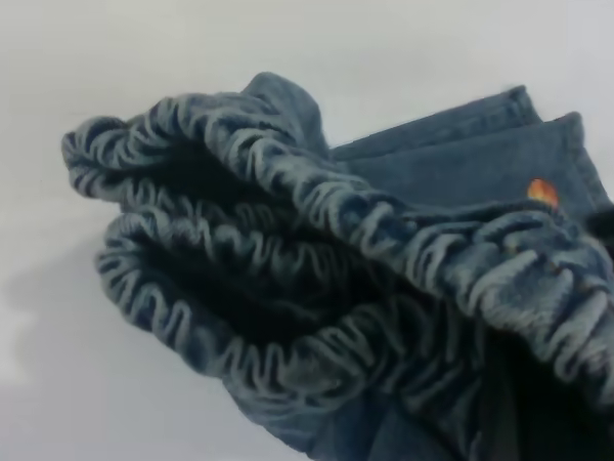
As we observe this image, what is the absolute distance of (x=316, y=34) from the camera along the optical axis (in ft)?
1.40

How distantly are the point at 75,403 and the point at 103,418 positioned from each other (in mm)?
15

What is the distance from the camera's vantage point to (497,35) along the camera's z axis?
19.95 inches

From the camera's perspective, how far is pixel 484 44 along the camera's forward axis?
0.49 m

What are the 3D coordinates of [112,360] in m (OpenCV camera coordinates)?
(-0.093, 0.062, 0.302)

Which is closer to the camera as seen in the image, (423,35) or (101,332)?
(101,332)

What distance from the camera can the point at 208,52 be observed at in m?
0.39

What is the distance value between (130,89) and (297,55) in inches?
4.50

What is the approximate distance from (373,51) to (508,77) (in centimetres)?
12.0

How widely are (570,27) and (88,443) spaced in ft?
1.64

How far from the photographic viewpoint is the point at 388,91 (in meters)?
0.43

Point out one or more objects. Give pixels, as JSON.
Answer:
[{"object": "ruffled waistband", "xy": [314, 260]}]

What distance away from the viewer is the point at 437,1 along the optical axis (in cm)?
49.6

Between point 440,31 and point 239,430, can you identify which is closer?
point 239,430

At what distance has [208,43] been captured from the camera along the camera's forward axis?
1.281 ft

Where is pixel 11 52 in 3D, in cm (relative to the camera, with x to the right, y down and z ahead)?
(-15.7, -9.5, 34.0)

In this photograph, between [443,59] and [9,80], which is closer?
[9,80]

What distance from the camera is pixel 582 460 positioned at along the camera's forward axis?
3.31 inches
